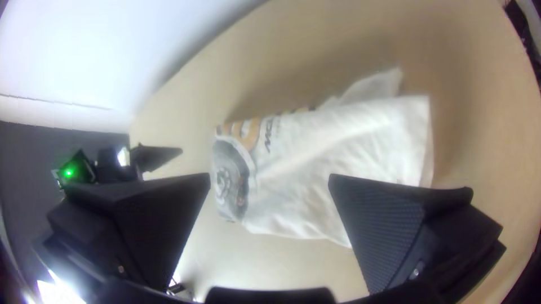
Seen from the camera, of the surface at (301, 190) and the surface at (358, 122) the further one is the surface at (301, 190).
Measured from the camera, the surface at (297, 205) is 201 mm away.
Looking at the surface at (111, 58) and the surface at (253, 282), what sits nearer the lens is the surface at (253, 282).
